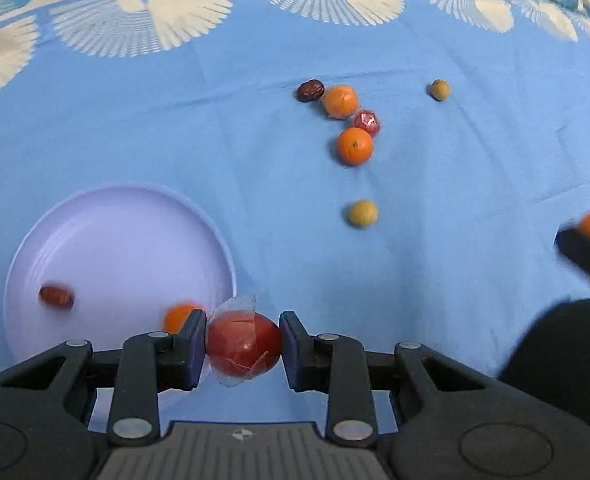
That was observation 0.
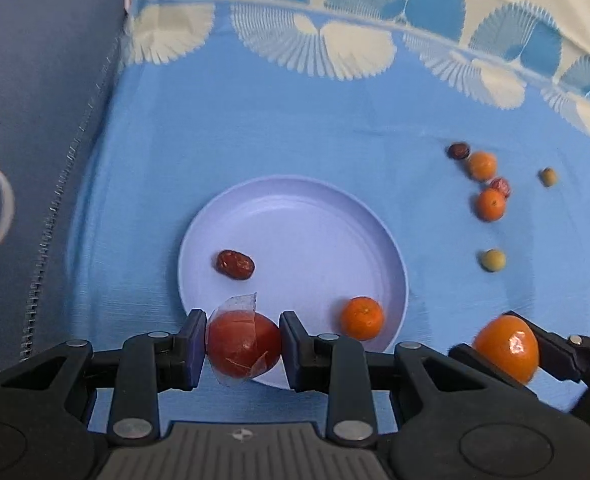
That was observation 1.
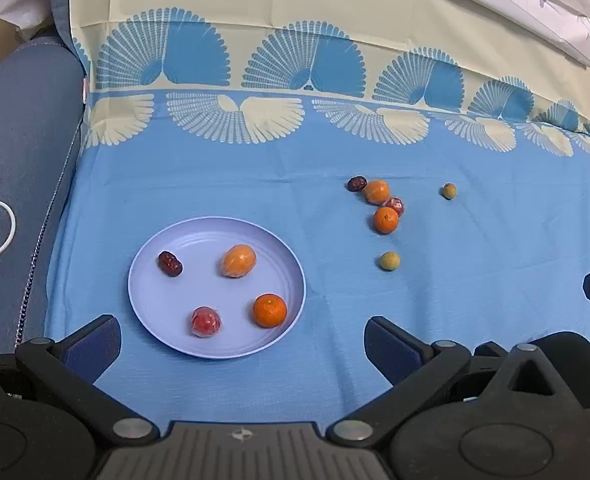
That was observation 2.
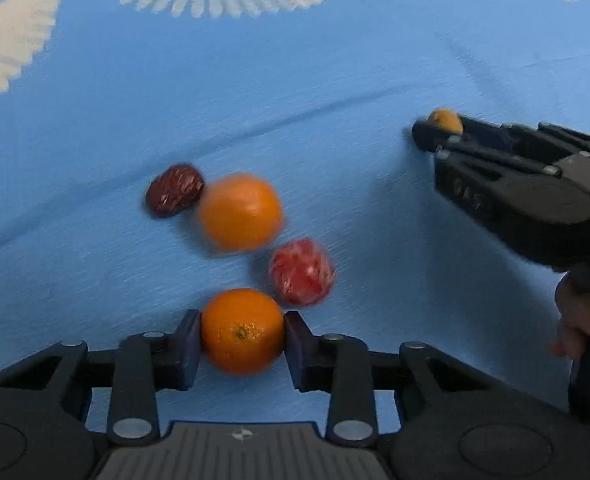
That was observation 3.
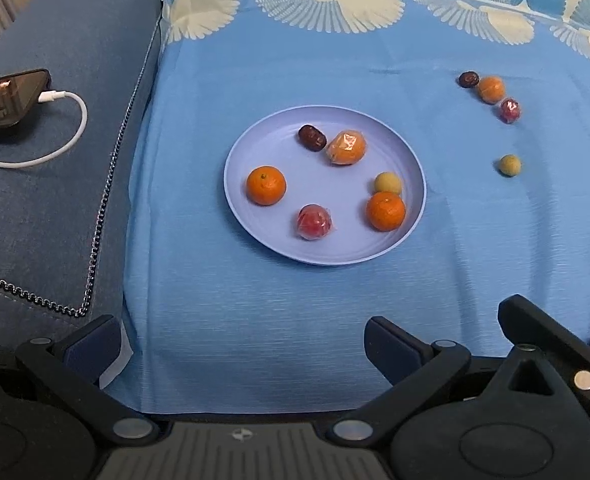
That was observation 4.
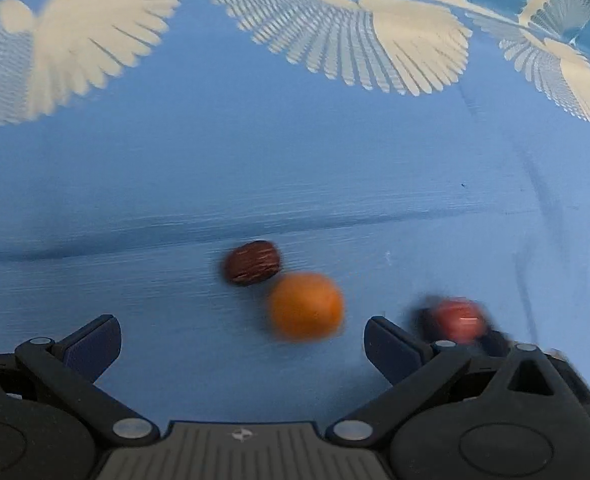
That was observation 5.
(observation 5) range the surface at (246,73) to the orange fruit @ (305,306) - 0.174 m
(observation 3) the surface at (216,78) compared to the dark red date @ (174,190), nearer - the dark red date @ (174,190)
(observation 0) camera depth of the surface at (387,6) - 0.513 m
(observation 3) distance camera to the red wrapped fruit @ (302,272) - 0.154 m
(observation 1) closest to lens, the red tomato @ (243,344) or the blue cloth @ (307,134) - the red tomato
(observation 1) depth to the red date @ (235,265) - 0.304 m
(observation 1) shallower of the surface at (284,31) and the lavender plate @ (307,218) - the lavender plate @ (307,218)
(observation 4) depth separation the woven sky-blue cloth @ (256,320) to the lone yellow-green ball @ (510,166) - 0.071 m
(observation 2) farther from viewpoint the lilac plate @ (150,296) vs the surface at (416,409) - the lilac plate @ (150,296)
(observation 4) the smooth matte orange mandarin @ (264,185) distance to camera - 0.344 m
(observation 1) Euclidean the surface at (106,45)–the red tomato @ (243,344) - 0.431 m
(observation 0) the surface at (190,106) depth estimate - 0.378 m
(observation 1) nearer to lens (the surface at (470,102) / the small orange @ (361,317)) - the small orange @ (361,317)
